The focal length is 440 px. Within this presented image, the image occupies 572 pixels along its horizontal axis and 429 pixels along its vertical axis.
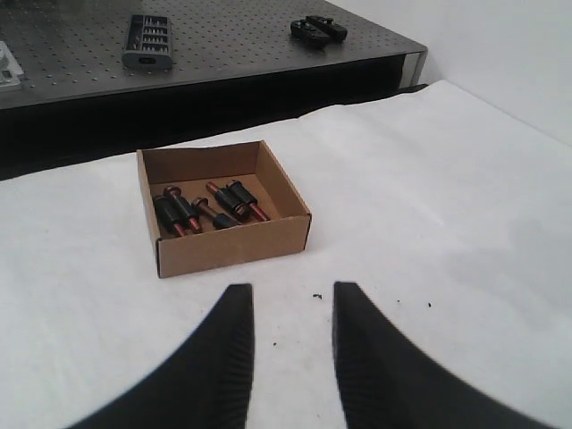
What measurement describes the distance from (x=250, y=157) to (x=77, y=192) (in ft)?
0.647

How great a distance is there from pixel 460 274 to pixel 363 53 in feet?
1.635

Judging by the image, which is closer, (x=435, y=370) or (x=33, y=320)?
(x=435, y=370)

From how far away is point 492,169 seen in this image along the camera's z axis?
65.0 centimetres

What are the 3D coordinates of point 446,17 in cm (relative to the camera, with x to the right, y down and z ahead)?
(30.4, -33.9, 84.7)

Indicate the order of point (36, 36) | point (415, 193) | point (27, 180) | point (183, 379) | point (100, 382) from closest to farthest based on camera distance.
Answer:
point (183, 379) < point (100, 382) < point (27, 180) < point (415, 193) < point (36, 36)

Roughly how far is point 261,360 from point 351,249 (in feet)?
0.542

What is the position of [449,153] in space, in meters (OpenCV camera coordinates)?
(0.246, -0.064, 0.672)

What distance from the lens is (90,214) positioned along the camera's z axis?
1.513 ft

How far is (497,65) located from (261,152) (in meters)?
0.516

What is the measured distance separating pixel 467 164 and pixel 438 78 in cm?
31.8

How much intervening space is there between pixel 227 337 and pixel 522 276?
0.473m

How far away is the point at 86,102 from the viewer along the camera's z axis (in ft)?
1.824

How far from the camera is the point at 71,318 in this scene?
0.364 metres

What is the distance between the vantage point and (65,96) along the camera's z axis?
542 mm

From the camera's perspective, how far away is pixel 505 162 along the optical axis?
672 mm

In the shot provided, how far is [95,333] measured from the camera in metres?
0.357

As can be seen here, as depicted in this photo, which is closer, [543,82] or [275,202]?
[275,202]

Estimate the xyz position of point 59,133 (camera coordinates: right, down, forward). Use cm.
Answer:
(-28.4, -7.7, 55.8)

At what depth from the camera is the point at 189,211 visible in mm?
458

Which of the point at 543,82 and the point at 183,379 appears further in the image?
the point at 543,82

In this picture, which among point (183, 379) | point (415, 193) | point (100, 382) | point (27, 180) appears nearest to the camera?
point (183, 379)

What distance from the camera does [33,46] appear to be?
64.4cm
